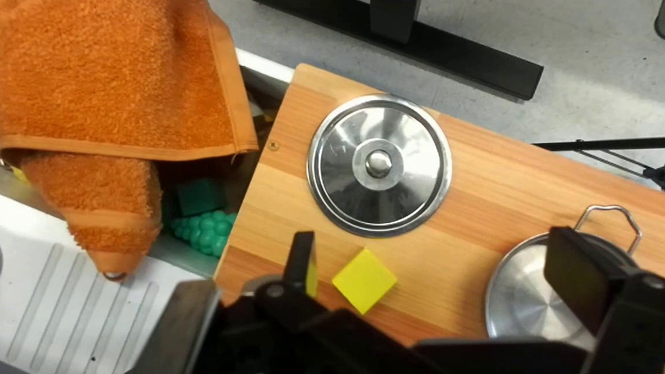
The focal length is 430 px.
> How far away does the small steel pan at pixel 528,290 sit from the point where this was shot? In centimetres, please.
About 31.1 cm
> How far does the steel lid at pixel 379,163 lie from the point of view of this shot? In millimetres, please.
About 310 mm
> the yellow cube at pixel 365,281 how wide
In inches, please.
About 1.3 in
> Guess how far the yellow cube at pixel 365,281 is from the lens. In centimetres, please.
About 29.0 cm
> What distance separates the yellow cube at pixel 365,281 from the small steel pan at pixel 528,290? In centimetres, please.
About 12.1 cm
